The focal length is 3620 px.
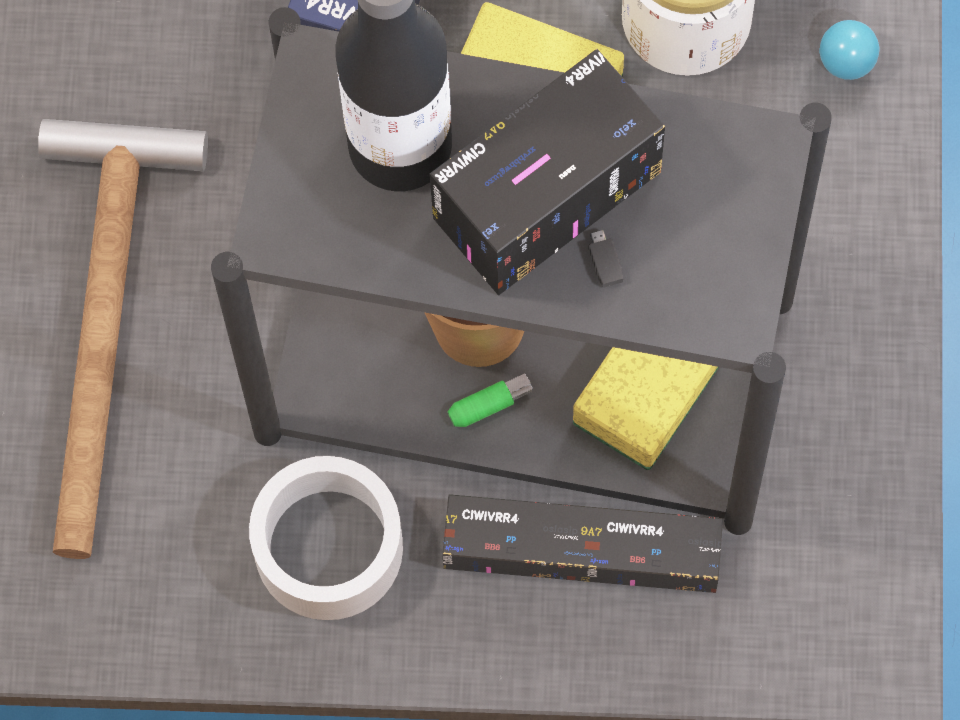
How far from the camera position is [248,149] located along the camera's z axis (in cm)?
243.1

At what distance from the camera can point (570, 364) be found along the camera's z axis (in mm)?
2364

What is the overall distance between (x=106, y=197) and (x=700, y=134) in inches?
19.36

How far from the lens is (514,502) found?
2.316 metres

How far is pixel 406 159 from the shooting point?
202.2 centimetres

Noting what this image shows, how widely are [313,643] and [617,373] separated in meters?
0.261

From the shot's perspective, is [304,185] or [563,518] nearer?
[304,185]

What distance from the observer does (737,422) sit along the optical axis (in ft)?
7.712

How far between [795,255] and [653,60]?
0.217m

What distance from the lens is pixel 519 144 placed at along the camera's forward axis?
1998mm

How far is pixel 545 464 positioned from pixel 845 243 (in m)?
0.255

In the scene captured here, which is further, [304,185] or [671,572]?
[671,572]

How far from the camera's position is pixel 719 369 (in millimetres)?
2362

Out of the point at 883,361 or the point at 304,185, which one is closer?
the point at 304,185

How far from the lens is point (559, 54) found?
2.411 m

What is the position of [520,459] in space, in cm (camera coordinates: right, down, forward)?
(2.6, 6.4, 234.5)

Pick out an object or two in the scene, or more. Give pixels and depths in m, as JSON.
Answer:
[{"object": "plug", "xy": [488, 401], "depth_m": 2.344}]

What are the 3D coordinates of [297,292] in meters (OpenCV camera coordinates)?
(-0.120, -0.044, 2.382)
